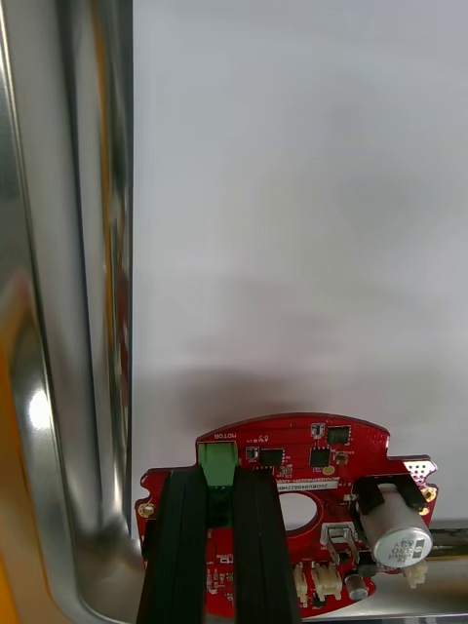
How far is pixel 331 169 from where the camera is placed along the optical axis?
0.103m

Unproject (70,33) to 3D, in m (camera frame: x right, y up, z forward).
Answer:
(-0.031, 0.055, 0.077)

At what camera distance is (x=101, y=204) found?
0.321ft

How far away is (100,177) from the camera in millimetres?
95

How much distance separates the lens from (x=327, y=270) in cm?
11.7

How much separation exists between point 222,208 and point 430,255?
2.61 inches

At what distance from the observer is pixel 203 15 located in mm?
85

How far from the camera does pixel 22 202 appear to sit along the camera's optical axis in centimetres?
7.8

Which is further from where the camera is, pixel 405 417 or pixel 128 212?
pixel 405 417

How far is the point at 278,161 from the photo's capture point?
10.1 cm

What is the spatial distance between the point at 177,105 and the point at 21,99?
0.118ft

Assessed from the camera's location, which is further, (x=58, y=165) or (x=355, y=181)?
(x=355, y=181)

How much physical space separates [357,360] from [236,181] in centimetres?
7.5

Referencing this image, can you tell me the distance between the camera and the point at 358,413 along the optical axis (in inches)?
5.76

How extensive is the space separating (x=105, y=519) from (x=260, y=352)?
0.089 meters

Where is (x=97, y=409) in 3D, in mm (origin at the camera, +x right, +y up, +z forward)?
(-40, -34, 122)

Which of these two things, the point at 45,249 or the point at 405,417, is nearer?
the point at 45,249
